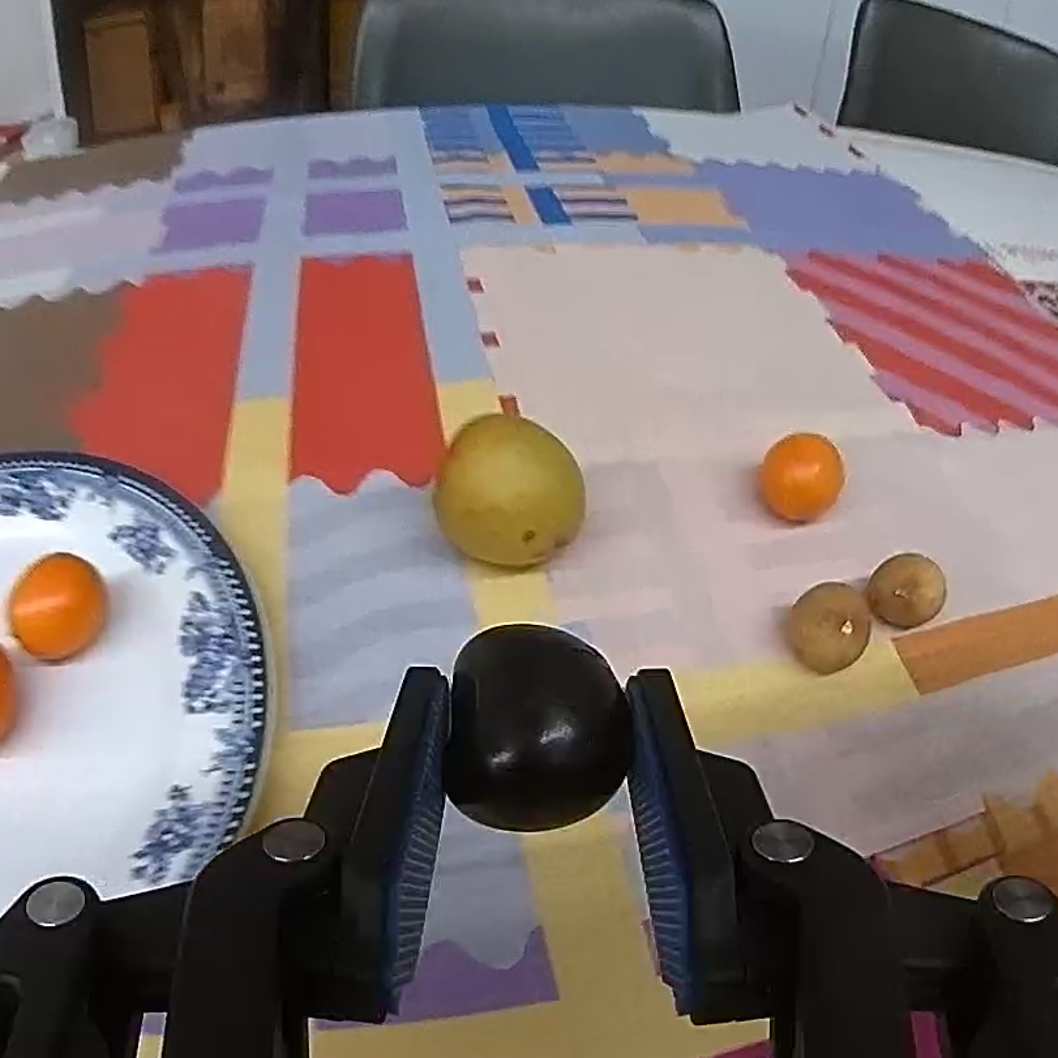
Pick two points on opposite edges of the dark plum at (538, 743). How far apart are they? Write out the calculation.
True span ≈ 2.9 cm
Opposite edges: (538, 625), (538, 832)
Span in the image = 832 - 625 = 207 px
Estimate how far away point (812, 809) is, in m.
0.21
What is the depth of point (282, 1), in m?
1.07
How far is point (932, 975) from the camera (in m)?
0.06
